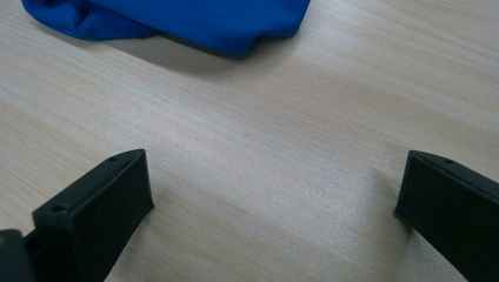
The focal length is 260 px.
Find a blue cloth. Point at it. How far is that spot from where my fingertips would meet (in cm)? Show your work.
Where the fingertips would meet: at (269, 155), depth ≈ 11.2 cm
Blue cloth: at (223, 25), depth ≈ 10.8 cm
Ahead = object depth - fingertip depth = 10.8 - 11.2 = -0.4 cm
Right of the fingertips ≈ -2.0 cm
Down from the fingertips ≈ -5.5 cm
Distance = sqrt(ahead^2 + right^2 + down^2) = sqrt((-0.4)^2 + (-2.0)^2 + (-5.5)^2) = 5.9 cm
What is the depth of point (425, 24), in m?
0.134
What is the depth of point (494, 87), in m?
0.119
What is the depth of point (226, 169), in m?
0.103
